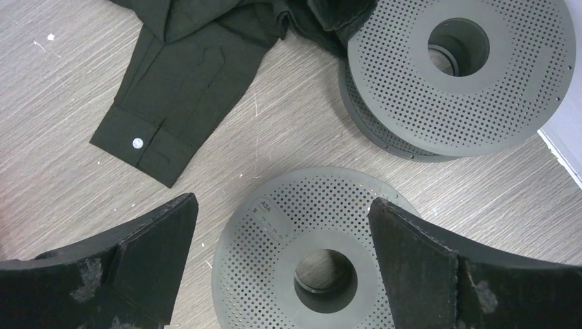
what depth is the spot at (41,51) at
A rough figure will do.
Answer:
The spot at (41,51) appears at a camera distance of 14 in.
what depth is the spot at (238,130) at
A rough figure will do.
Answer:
The spot at (238,130) appears at a camera distance of 13 in.
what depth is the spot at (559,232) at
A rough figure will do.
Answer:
The spot at (559,232) appears at a camera distance of 12 in.
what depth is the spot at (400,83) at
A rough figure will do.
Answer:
The spot at (400,83) appears at a camera distance of 10 in.
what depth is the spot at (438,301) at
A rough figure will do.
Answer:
The spot at (438,301) appears at a camera distance of 3 in.
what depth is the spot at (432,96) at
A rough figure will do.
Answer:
The spot at (432,96) appears at a camera distance of 10 in.
